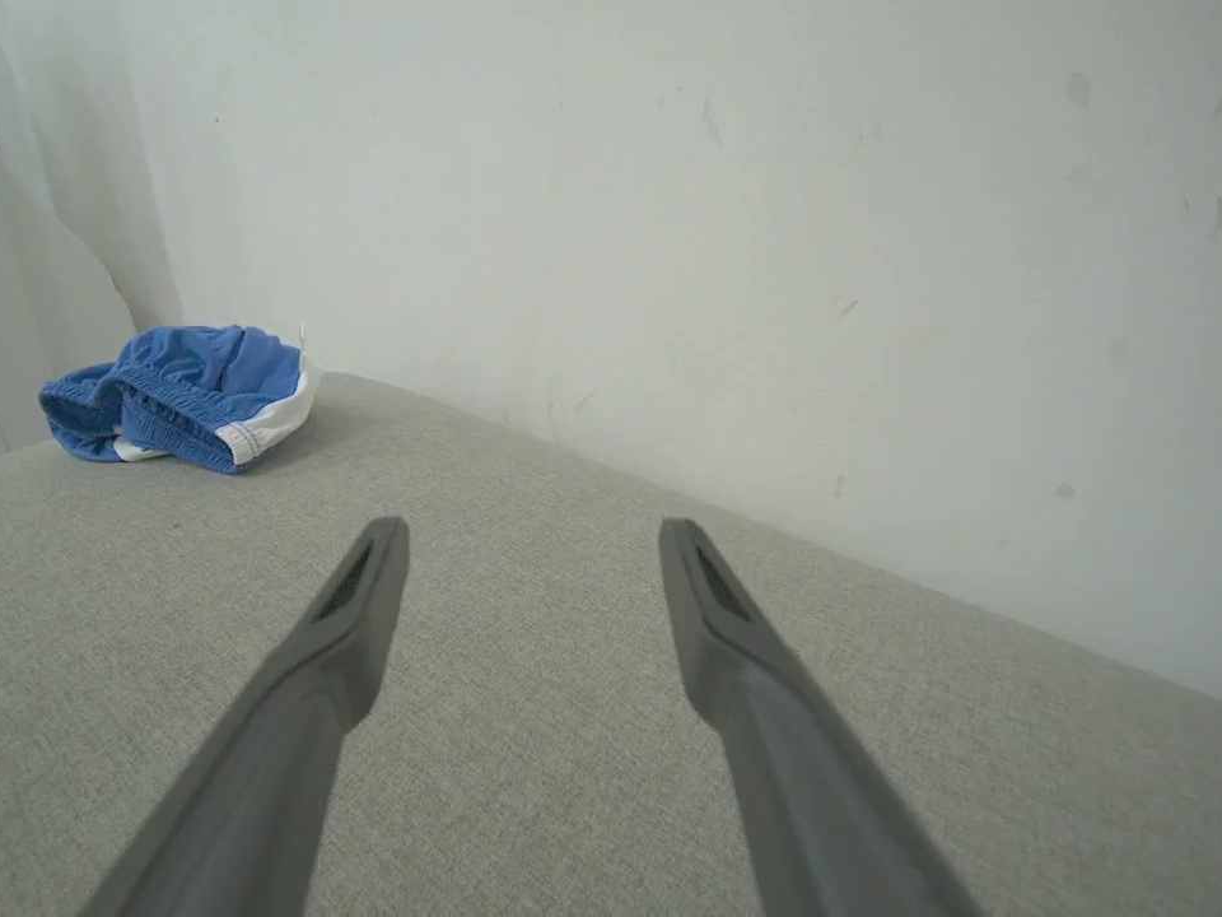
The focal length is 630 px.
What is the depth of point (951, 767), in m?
0.233
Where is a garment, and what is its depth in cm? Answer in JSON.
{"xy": [180, 395], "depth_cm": 39.1}
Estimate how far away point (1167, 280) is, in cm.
31.0
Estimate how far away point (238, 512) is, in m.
0.355
